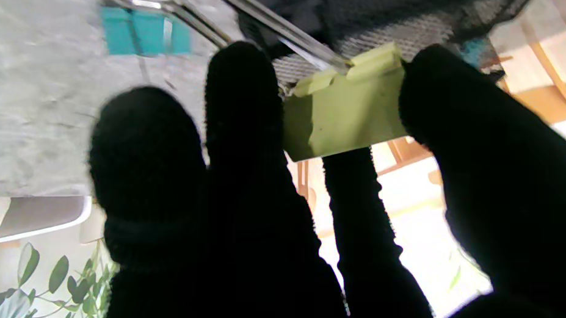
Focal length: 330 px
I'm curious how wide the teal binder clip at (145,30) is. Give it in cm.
roughly 2.9 centimeters

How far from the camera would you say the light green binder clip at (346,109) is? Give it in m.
roughly 0.110 meters

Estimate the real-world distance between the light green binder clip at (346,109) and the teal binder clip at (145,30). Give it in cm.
roughly 16.4 centimeters

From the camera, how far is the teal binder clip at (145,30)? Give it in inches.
roughly 8.2 inches

